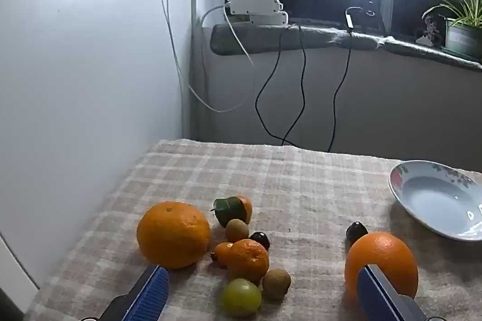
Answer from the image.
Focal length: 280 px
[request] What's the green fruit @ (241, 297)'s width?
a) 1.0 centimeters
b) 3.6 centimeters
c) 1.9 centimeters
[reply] b
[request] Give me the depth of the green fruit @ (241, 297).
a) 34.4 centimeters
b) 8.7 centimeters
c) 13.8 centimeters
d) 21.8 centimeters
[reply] d
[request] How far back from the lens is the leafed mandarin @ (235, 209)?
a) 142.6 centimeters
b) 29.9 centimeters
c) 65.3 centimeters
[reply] b
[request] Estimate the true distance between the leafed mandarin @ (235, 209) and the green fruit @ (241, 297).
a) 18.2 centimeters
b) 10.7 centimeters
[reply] b
